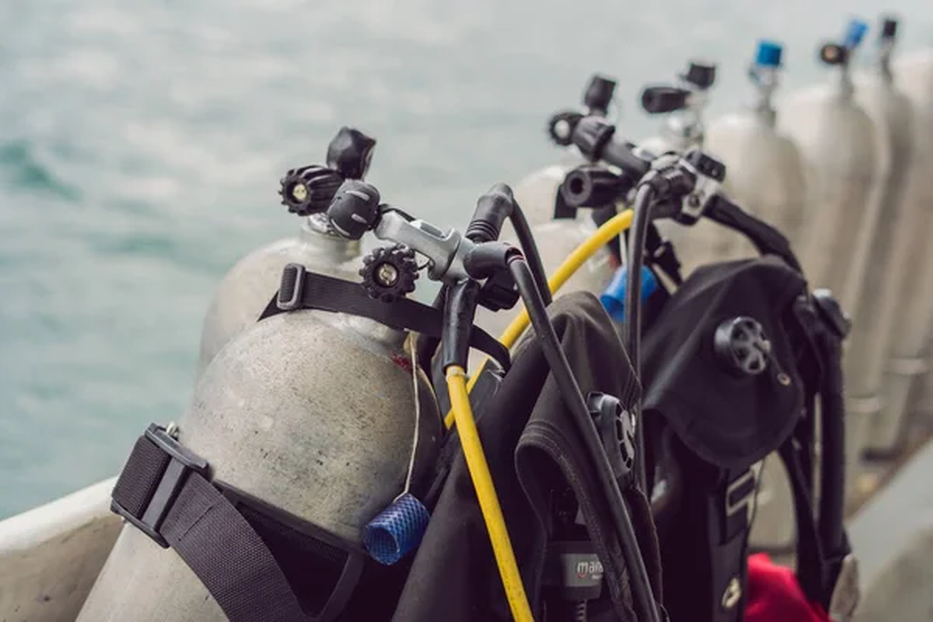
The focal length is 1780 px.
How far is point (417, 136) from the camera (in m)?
3.154
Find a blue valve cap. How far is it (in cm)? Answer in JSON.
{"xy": [395, 531], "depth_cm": 132.3}
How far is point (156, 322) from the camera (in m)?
2.490
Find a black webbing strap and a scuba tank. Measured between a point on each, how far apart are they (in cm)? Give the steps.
Black webbing strap: pixel (366, 307), depth ≈ 137.9 cm
Scuba tank: pixel (781, 209), depth ≈ 238.2 cm
Difference in the image plane ≈ 51.7 cm
Depth difference = 238.2 − 137.9 = 100.3 cm
Total distance = √(difference in the image plane² + depth difference²) = √(51.7² + 100.3²) = 112.8 cm
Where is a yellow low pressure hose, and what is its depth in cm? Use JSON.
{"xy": [559, 282], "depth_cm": 157.5}
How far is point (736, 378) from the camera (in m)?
1.669
